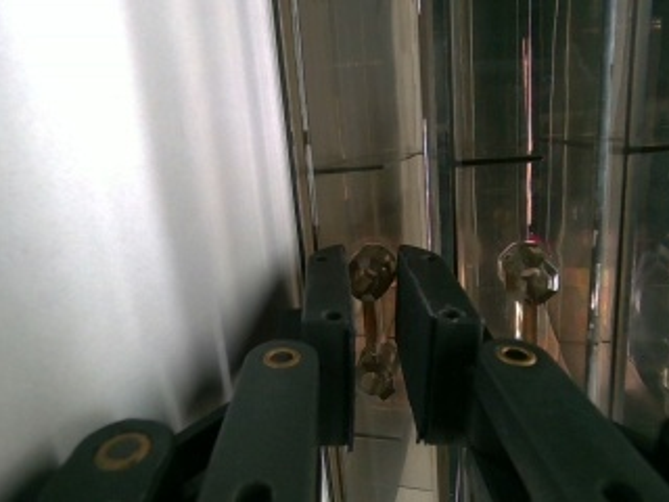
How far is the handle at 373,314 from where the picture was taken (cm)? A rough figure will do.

9 centimeters

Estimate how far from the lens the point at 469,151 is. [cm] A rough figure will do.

10 centimeters

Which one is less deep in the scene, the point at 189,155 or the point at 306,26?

The point at 189,155

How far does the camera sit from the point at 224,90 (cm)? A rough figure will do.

8 centimeters

